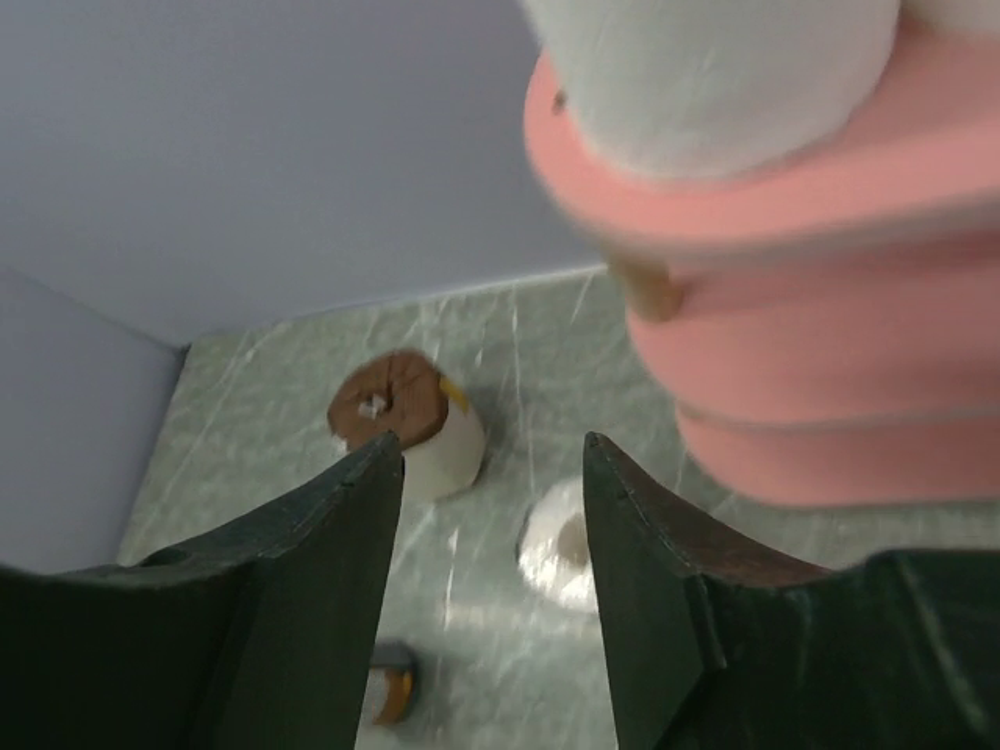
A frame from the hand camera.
### How far must the end effector move forward until its tips are level with the roll at (707, 89)?
Ignoring sideways offset, the roll at (707, 89) is ahead of the fingertips along the tool axis by 3.6 inches.

### Can you confirm the jaws are lined up with the roll at (707, 89) to within 2 inches?
No.

### Along the approach axis only, how far from the fingertips to the brown lid?
Looking down the gripper's axis, the fingertips are behind the brown lid by 10.1 inches.

### Lateral offset direction of the brown lid relative to the TCP: left or right?
From the hand's current position, the brown lid is to the left.

